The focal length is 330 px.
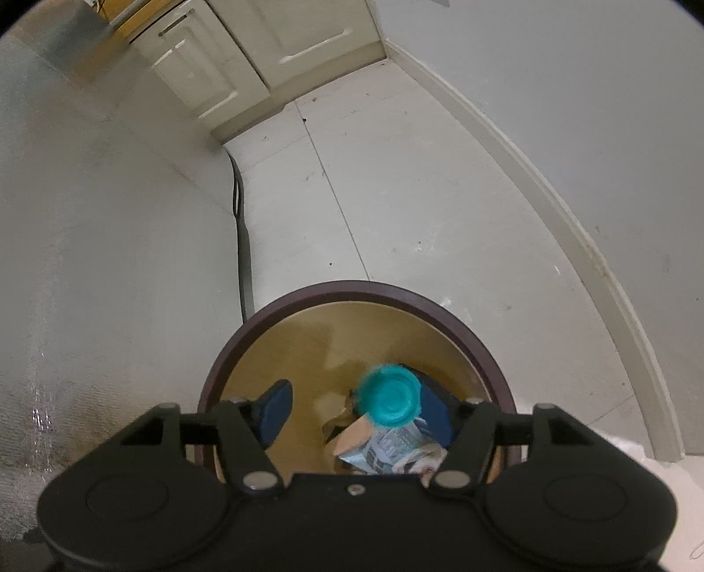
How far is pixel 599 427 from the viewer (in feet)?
1.130

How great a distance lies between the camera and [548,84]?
0.913 ft

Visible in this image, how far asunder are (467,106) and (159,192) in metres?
0.566

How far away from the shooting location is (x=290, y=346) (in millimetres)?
284

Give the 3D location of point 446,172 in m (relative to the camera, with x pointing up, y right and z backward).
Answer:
(0.245, 0.157, -0.551)

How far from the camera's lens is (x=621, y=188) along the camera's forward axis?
25.7 cm

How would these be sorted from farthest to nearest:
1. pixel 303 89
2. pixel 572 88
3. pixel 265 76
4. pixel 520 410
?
pixel 303 89 > pixel 265 76 > pixel 520 410 > pixel 572 88

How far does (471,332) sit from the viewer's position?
203 millimetres

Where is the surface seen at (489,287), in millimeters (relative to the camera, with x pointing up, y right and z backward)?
(29, 191, -461)

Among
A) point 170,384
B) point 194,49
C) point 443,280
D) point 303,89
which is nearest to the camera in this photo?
point 170,384

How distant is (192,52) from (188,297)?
64.7 cm

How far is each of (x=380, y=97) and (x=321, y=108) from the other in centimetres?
16.0

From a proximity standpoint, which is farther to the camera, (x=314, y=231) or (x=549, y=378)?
(x=314, y=231)

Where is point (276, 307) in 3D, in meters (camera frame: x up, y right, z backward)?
(-0.001, -0.065, -0.248)

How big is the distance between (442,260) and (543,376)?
9.17 inches

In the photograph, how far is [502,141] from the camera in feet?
1.535

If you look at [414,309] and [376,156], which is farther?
[376,156]

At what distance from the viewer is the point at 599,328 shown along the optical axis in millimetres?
386

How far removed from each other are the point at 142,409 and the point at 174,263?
22.3cm

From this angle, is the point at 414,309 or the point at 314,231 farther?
the point at 314,231

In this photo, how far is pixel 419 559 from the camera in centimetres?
3.8

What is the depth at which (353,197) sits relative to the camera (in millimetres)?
597

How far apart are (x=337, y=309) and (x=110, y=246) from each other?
29.7 centimetres
